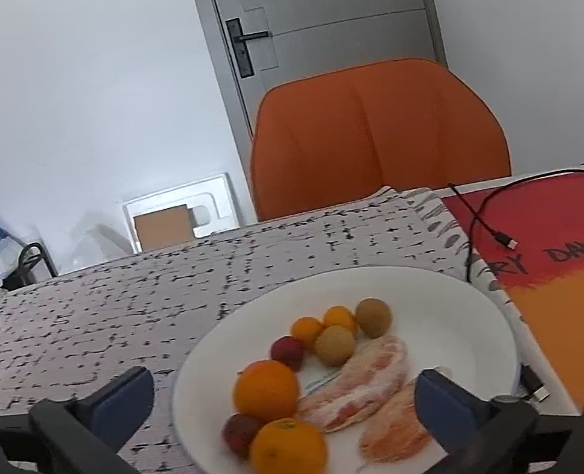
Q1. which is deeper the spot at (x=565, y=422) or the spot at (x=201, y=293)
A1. The spot at (x=201, y=293)

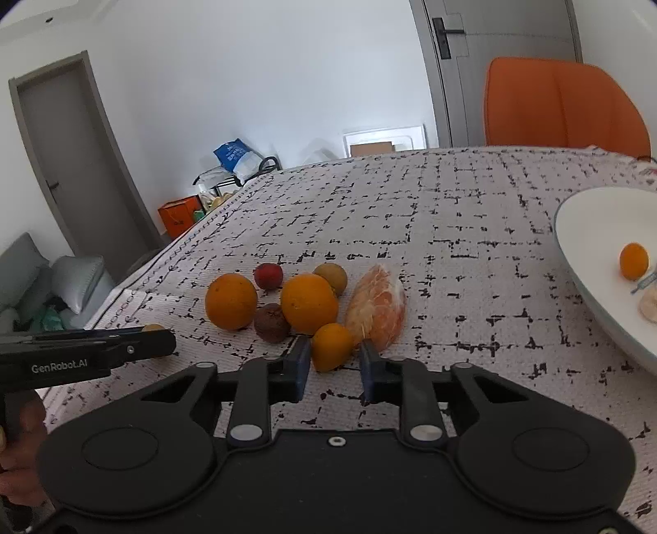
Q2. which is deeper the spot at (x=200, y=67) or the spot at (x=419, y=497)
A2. The spot at (x=200, y=67)

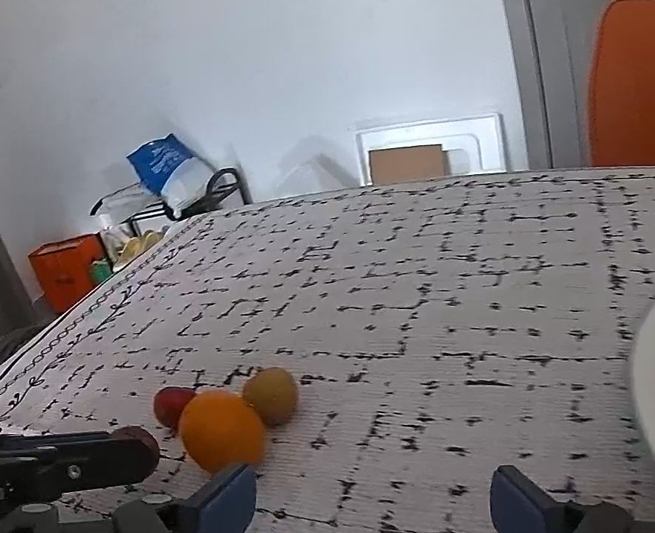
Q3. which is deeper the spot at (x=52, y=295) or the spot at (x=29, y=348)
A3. The spot at (x=52, y=295)

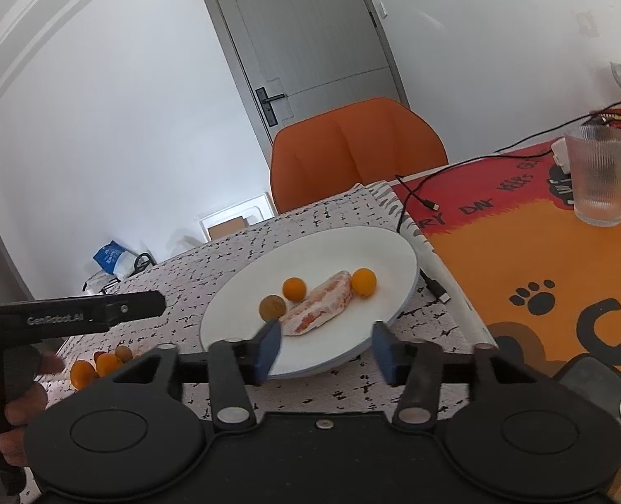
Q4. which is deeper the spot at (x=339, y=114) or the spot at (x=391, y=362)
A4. The spot at (x=339, y=114)

